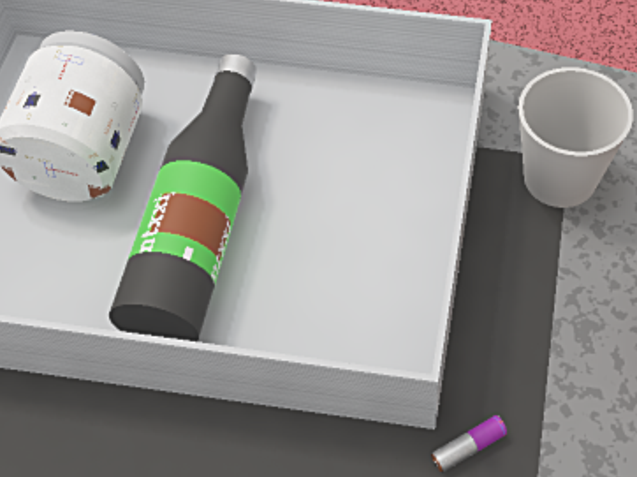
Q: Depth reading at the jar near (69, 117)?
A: Approx. 68.4 cm.
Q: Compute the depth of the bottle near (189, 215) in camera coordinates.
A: Approx. 66.0 cm.
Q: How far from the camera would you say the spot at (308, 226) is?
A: Approx. 71.8 cm.
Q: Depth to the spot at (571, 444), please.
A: Approx. 61.2 cm.
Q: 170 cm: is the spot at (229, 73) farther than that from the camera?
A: No.
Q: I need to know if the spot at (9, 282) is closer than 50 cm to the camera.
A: No.
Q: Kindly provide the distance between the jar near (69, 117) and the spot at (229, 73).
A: Approx. 12.8 cm.
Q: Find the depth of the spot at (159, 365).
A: Approx. 62.2 cm.
